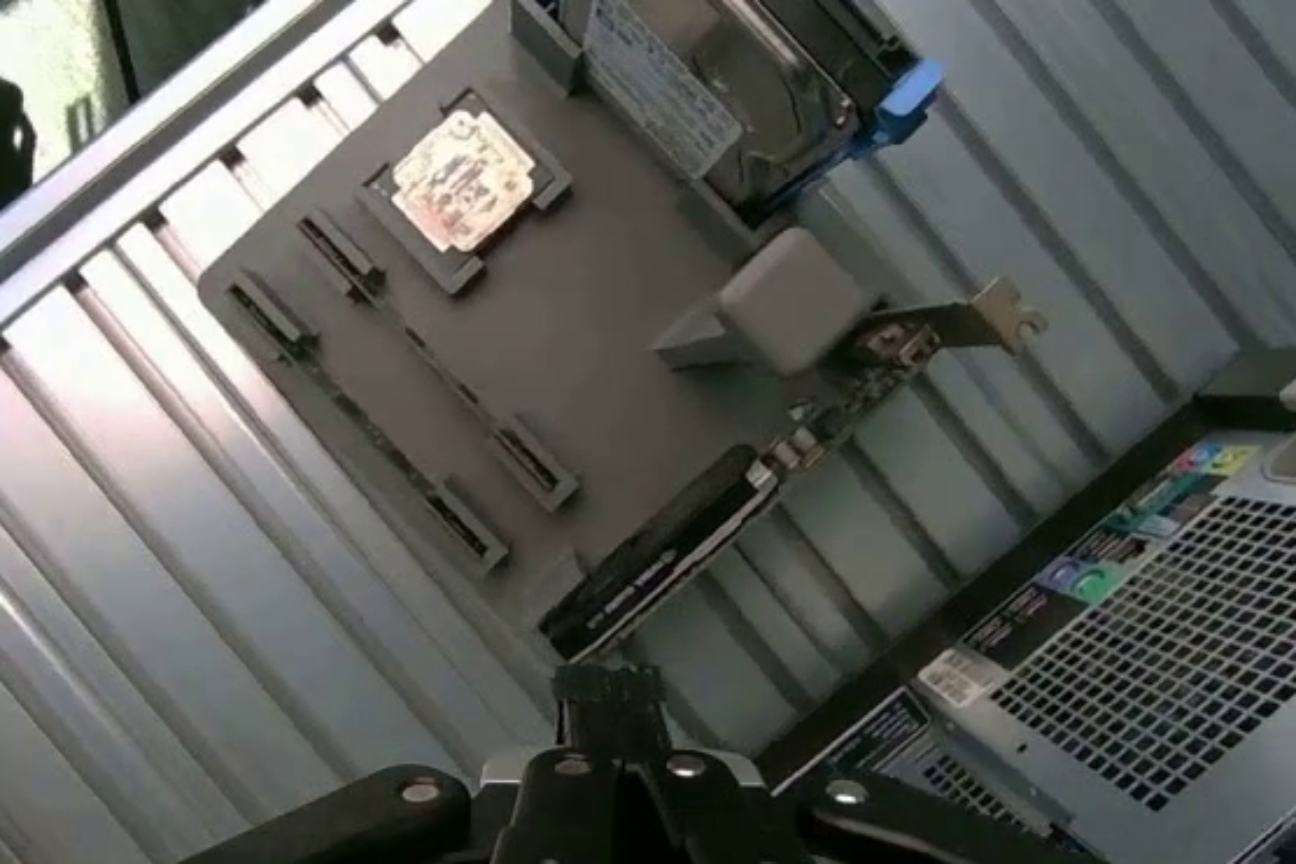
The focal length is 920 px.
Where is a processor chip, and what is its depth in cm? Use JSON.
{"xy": [465, 180], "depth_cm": 34.7}
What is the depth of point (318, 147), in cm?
36.7
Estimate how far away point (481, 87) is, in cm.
35.0
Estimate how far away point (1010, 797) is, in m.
0.29
